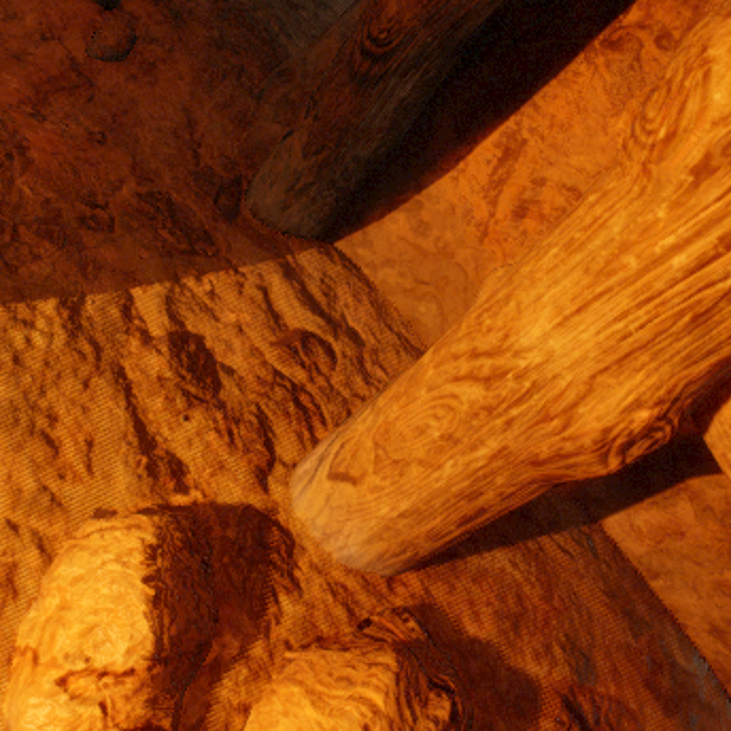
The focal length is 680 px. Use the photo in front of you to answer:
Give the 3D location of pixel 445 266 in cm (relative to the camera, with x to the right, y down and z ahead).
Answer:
(25, -34, 222)

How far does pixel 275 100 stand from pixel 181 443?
4.71 ft

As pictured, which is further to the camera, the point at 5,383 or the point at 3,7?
the point at 3,7

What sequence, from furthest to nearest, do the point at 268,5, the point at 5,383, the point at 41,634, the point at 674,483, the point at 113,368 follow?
the point at 268,5, the point at 674,483, the point at 113,368, the point at 5,383, the point at 41,634

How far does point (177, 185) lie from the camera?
2118 millimetres

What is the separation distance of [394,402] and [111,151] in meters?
1.28

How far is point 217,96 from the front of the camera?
7.96ft

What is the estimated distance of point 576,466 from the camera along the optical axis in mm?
1230

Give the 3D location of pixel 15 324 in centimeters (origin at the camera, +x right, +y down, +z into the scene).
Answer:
(-79, -10, 147)

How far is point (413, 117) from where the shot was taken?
203 centimetres

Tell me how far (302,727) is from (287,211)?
4.78 feet

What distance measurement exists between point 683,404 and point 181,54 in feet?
7.14

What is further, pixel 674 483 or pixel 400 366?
pixel 400 366

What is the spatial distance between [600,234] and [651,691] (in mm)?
1224

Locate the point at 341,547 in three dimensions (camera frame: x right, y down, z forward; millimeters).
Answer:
(-63, 387, 1605)

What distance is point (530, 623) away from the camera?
1.71 meters

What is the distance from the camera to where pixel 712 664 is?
1914mm

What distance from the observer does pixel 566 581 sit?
1840 mm

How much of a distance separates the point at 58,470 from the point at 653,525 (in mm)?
1480

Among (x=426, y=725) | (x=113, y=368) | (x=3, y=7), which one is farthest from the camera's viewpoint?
(x=3, y=7)

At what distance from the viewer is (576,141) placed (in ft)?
6.42

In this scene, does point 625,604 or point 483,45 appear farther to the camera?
point 483,45

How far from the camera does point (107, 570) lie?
47.0 inches
